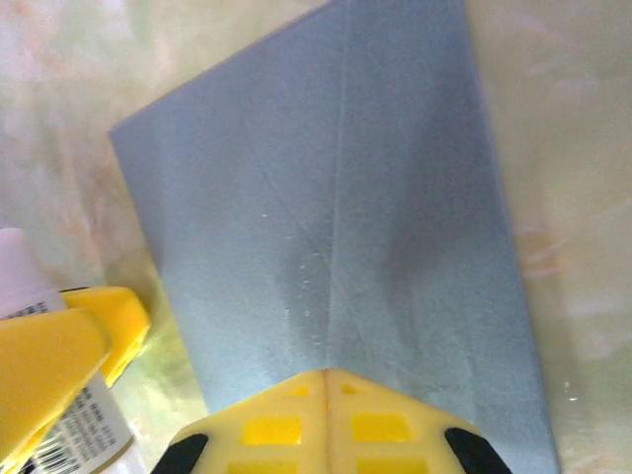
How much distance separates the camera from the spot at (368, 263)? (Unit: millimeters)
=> 89
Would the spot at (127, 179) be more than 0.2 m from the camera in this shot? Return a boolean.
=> False
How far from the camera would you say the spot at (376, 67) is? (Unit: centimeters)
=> 7.7
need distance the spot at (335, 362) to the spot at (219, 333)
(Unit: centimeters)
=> 4.2
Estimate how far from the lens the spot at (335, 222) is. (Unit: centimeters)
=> 9.1
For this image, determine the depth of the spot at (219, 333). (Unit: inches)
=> 4.9
